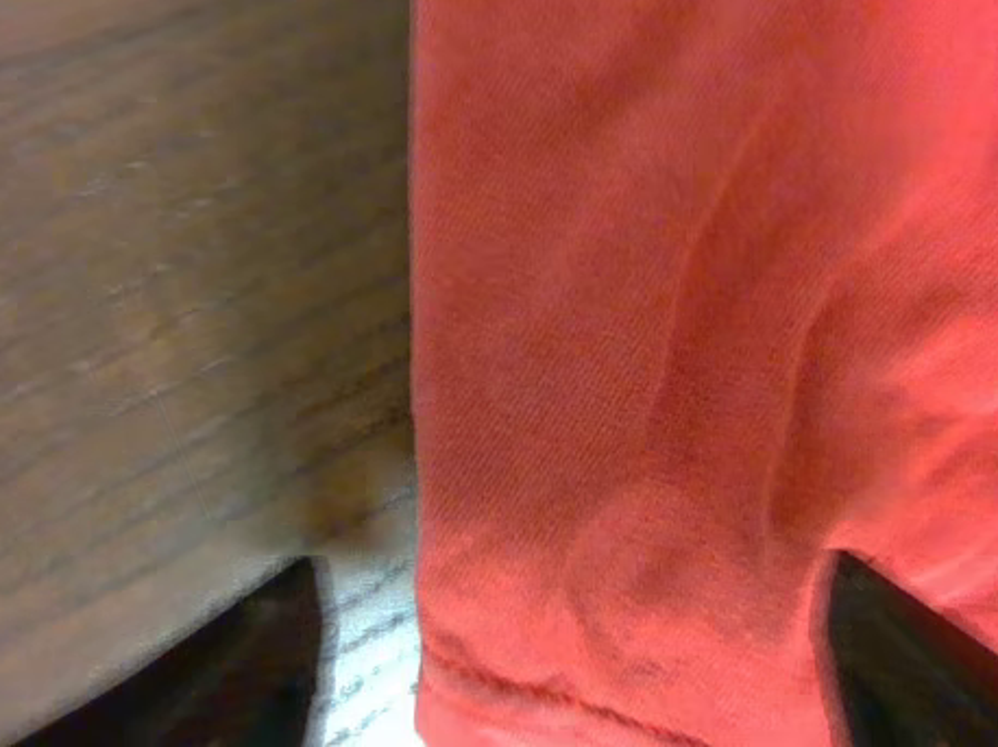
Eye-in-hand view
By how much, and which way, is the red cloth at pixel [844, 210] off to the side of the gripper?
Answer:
1.5 inches to the right
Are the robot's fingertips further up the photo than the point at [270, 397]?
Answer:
no
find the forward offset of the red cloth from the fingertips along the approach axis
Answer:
1.1 inches
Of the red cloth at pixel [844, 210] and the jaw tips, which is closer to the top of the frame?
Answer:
the red cloth at pixel [844, 210]
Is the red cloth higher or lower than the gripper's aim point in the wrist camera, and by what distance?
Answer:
1.9 inches up
